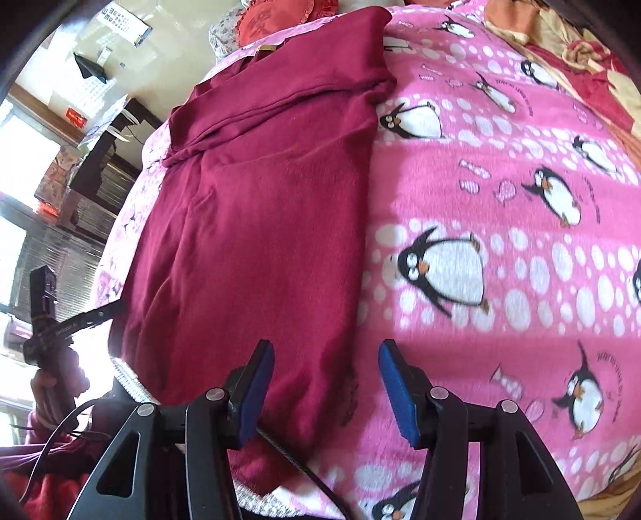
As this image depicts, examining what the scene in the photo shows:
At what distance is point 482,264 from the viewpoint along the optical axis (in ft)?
0.387

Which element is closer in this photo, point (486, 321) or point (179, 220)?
point (486, 321)

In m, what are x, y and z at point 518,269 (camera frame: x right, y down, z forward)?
(0.113, -0.009, 0.109)

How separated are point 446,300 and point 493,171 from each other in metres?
0.102

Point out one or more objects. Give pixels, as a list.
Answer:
- bright window [24,135]

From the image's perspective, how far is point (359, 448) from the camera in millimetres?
111

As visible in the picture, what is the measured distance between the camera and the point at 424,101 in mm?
156

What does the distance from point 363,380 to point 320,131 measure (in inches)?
7.83

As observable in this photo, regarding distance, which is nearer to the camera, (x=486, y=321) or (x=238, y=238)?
(x=486, y=321)

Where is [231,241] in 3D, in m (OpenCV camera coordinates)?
(-0.075, -0.036, 0.194)

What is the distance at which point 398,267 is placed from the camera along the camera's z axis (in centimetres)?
13.5

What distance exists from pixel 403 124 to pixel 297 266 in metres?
0.145

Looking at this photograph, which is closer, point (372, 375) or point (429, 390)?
point (429, 390)

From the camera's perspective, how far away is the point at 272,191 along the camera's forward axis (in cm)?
17.9

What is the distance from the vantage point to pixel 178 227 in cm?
24.6

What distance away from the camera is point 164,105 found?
3.707 feet

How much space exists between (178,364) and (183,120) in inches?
14.96

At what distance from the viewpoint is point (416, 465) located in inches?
3.77
